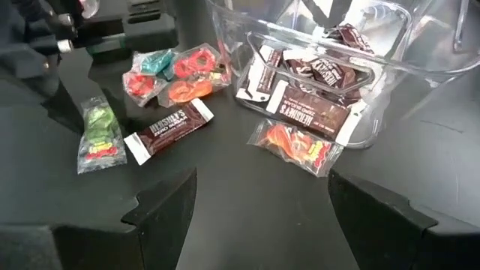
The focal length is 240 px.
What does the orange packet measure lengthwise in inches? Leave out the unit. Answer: 2.9
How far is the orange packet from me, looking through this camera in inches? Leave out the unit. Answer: 8.2
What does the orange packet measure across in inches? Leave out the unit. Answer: 1.2
